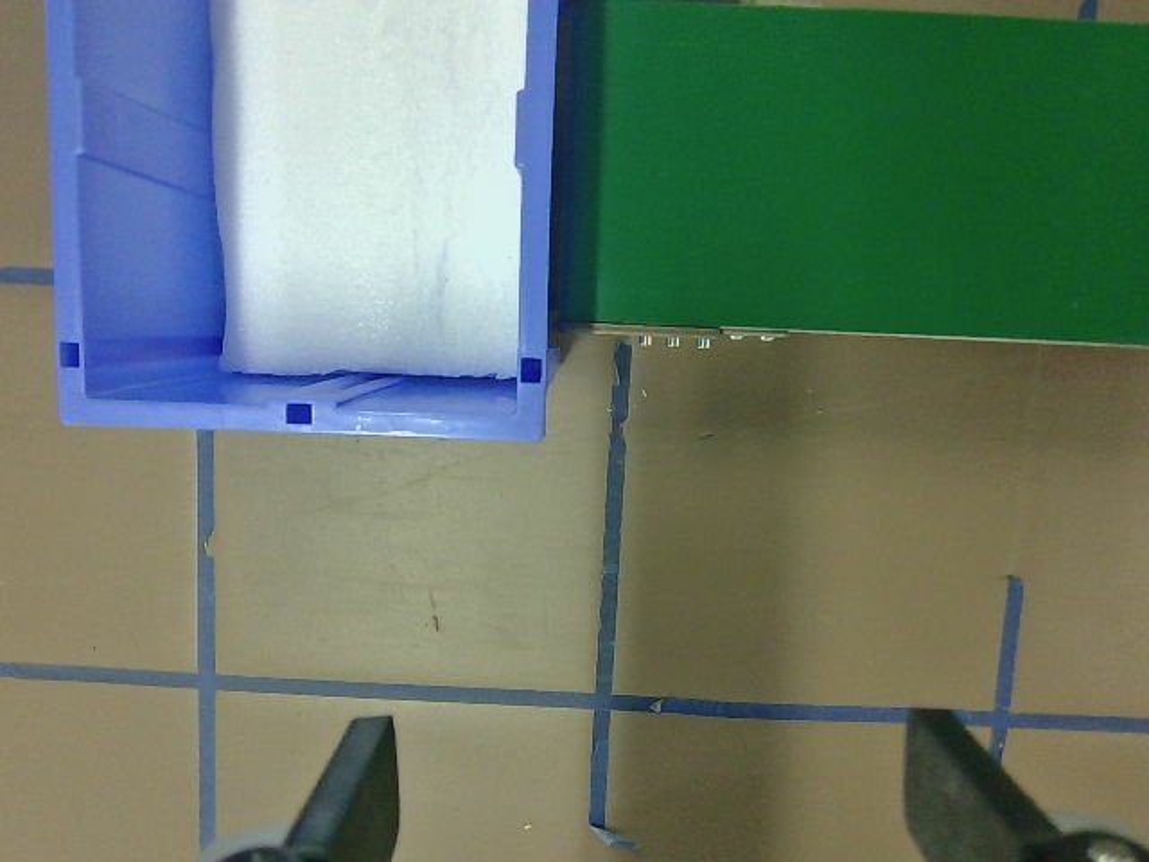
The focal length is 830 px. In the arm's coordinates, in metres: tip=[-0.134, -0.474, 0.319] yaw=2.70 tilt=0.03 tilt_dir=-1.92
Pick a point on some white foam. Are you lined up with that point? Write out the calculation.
White foam: pixel (368, 193)
Spot straight below the gripper: (606, 485)
Offset right in the image ≈ -0.121 m
Offset up in the image ≈ 0.161 m
Image right, in the arm's axes = (cos(yaw), sin(yaw)) = (cos(2.70), sin(2.70)) = (-0.904, 0.427)
Image up, in the arm's axes = (-sin(yaw), cos(yaw)) = (-0.427, -0.904)
Move = offset right × image right + offset up × image up = -0.121 × (-0.904, 0.427) + 0.161 × (-0.427, -0.904) = (0.041, -0.197) m
New position = tip + move = (-0.134, -0.474) + (0.041, -0.197) = (-0.093, -0.671) m
Length of the move = √(0.041² + (-0.197)²) = 0.201 m
Lined up (within 0.02 m)? 0.201 ≥ 0.02, so no
